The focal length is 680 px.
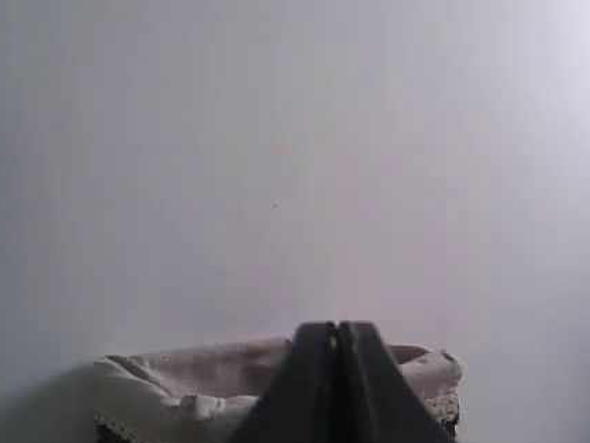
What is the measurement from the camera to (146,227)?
746 mm

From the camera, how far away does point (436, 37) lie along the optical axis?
3.187 feet

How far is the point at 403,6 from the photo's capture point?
93.8cm

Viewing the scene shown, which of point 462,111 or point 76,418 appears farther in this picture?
point 462,111

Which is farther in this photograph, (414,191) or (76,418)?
(414,191)

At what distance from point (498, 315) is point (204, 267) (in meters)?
0.504

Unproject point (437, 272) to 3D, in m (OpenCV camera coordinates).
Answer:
(0.207, 0.074, 0.979)

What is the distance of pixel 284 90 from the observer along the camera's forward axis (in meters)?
0.835

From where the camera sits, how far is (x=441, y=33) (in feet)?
3.204

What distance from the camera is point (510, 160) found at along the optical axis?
1059 mm

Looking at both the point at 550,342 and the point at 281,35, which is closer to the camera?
the point at 281,35

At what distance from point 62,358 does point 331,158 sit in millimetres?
392

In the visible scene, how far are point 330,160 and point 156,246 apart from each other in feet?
0.830

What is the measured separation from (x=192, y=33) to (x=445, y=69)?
1.312ft

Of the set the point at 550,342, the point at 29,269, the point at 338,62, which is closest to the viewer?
the point at 29,269

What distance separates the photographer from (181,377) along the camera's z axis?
742 mm

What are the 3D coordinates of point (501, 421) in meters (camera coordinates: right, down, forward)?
(0.320, 0.310, 1.058)

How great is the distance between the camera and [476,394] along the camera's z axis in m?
1.027

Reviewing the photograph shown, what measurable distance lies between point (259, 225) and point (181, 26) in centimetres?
24.6

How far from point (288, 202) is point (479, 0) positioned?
46.4cm

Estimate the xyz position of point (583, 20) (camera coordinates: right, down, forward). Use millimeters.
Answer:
(508, -354, 1161)

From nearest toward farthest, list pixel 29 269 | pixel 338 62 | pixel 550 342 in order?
pixel 29 269, pixel 338 62, pixel 550 342

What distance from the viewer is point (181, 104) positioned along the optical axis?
76.4cm
